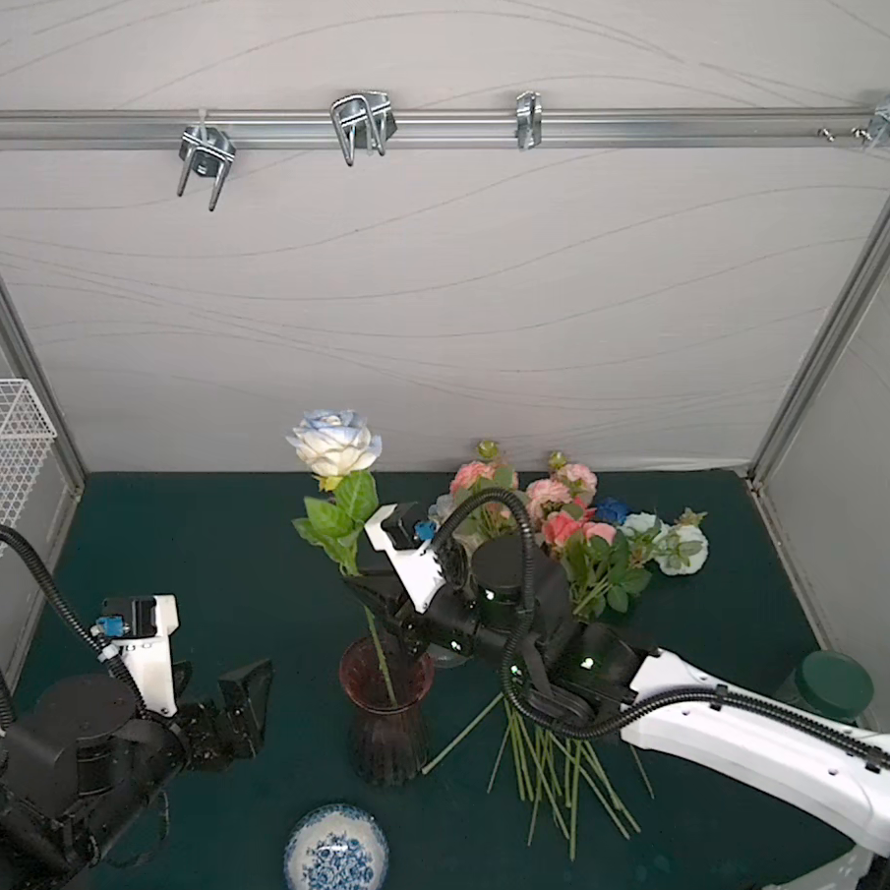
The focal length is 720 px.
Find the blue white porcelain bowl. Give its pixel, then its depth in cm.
(335, 859), 82.9 cm
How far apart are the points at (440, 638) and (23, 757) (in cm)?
32.8
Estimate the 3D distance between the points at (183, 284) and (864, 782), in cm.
95.5
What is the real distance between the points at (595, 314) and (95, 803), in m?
0.892
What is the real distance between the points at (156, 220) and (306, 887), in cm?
84.4
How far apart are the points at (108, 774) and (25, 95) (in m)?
0.767
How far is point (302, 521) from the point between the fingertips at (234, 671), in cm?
14.8
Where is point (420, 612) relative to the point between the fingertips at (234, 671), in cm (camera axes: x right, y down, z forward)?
16.6, -5.5, -1.7
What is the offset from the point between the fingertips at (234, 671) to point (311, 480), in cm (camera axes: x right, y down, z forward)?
7.0, -17.0, -1.4
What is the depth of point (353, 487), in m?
0.635
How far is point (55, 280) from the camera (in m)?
0.997
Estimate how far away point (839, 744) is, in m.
0.466
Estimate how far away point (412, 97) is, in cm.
81.1
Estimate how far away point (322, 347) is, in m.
1.096
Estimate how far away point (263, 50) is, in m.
0.787
